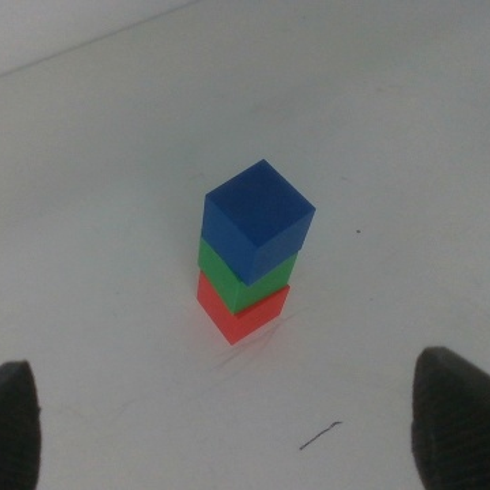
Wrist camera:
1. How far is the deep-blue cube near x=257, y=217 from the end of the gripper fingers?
26.3 cm away.
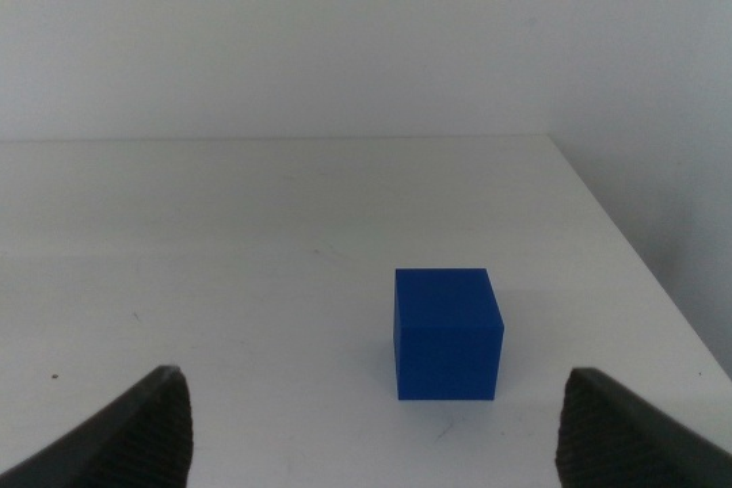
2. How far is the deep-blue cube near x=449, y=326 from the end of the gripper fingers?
18.3 cm away.
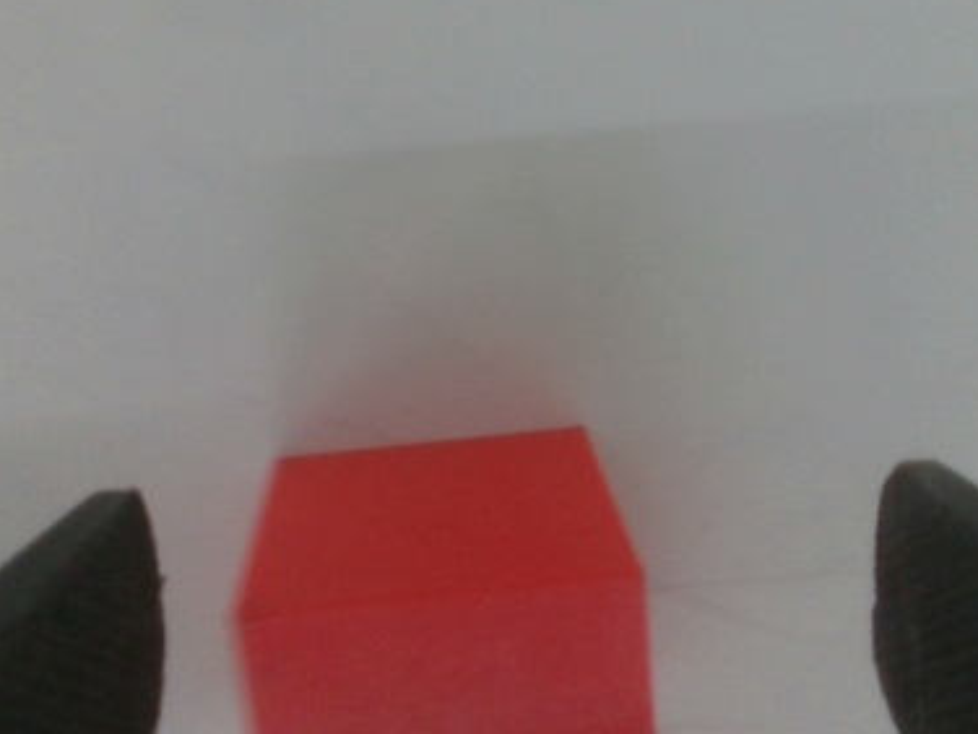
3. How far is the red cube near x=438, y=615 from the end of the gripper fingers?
3.0 cm away.
